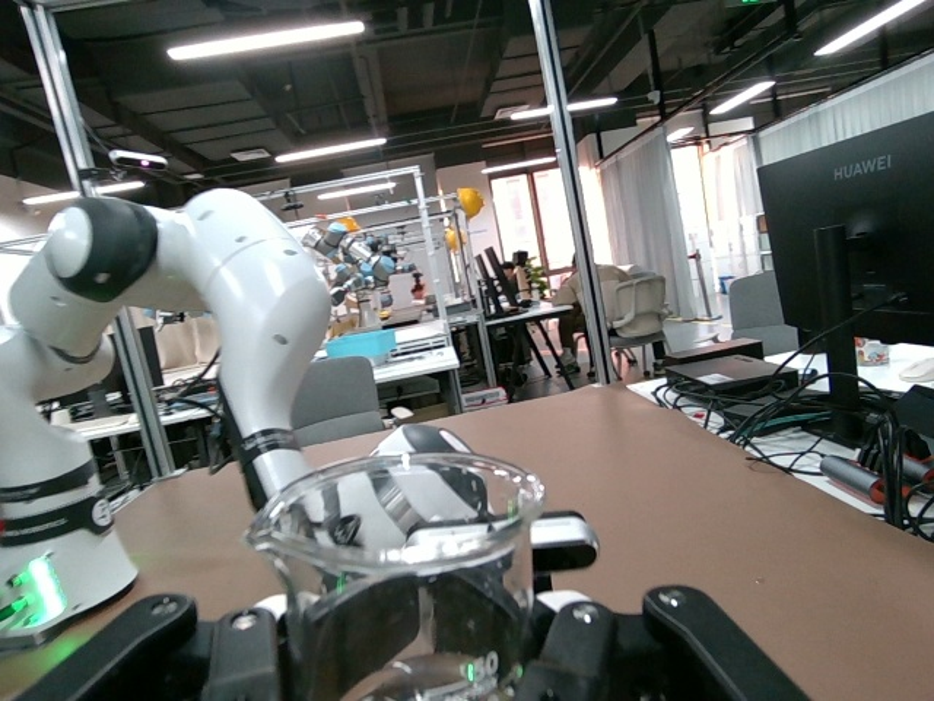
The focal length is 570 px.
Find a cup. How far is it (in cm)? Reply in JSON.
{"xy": [400, 554], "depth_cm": 9.6}
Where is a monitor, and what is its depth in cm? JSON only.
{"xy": [857, 193], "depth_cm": 84.6}
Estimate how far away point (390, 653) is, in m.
0.095
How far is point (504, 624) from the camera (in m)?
0.100
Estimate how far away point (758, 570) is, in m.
0.575
